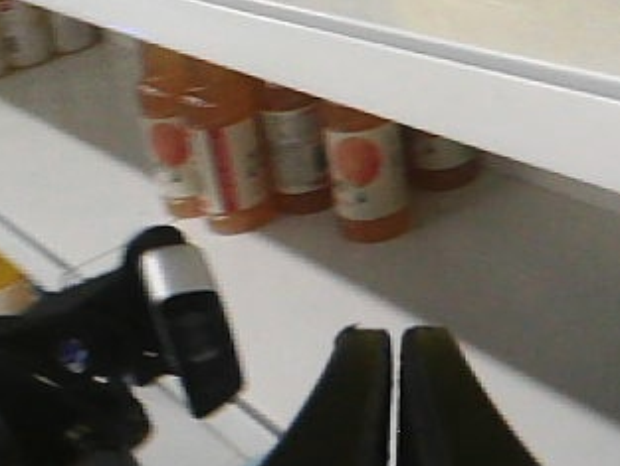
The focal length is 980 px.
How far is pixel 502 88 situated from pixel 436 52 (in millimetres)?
35

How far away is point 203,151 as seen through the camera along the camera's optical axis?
82.0 centimetres

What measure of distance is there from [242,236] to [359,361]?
0.762m

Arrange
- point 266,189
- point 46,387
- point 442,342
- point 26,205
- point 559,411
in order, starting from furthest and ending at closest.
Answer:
point 26,205, point 266,189, point 559,411, point 46,387, point 442,342

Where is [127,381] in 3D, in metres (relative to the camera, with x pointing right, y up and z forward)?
(-0.065, -0.052, 0.363)

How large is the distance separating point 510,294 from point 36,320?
455 mm

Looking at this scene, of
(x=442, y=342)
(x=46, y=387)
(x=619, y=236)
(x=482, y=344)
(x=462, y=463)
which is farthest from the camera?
(x=619, y=236)

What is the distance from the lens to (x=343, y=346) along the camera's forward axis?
0.356ft

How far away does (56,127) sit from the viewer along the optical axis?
1156mm

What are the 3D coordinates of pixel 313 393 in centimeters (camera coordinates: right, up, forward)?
(0.0, -1.6, 9.7)

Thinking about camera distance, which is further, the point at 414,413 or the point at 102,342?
the point at 102,342

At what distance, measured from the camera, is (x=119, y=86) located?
49.15 inches

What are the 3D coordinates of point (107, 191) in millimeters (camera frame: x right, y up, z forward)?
(-196, 42, 976)

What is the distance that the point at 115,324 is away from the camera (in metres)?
0.353

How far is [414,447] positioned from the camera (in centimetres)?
9.4

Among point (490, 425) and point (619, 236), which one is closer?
point (490, 425)

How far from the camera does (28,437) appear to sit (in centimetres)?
31.0

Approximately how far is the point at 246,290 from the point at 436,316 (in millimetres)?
161

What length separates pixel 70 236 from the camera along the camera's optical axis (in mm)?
907

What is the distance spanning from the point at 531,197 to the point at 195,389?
546 millimetres

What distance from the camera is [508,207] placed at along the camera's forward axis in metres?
0.839

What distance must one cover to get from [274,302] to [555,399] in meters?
0.244

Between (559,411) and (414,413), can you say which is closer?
(414,413)
